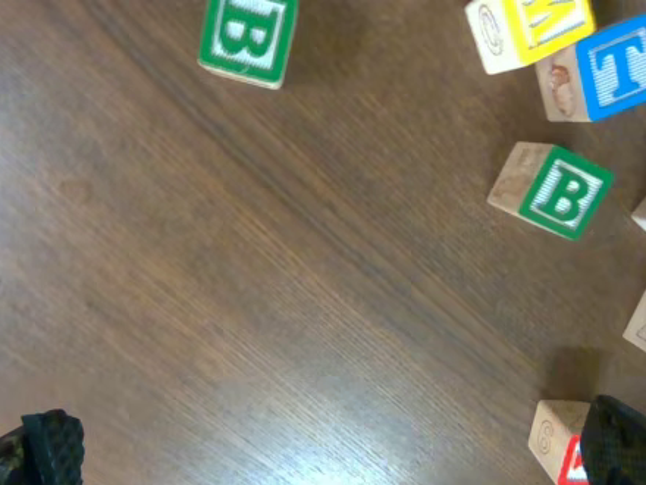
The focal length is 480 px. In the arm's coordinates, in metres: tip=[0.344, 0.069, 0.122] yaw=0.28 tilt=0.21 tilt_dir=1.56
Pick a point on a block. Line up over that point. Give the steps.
Block: pixel (250, 24)
Spot straight below the gripper: (298, 264)
Gap right in the image ~ -0.018 m
Gap up in the image ~ 0.096 m
Image right, in the arm's axes = (cos(yaw), sin(yaw)) = (cos(0.28), sin(0.28)) = (0.961, 0.276)
Image up, in the arm's axes = (-sin(yaw), cos(yaw)) = (-0.276, 0.961)
Move = gap right * image right + gap up * image up = -0.018 * (0.961, 0.276) + 0.096 * (-0.276, 0.961) = (-0.044, 0.087) m
New position = tip + move = (0.344, 0.069) + (-0.044, 0.087) = (0.300, 0.156) m
Length of the move = sqrt((-0.044)**2 + 0.087**2) = 0.097 m
Lined up before moving (within 0.02 m)? 0.097 >= 0.02, so no
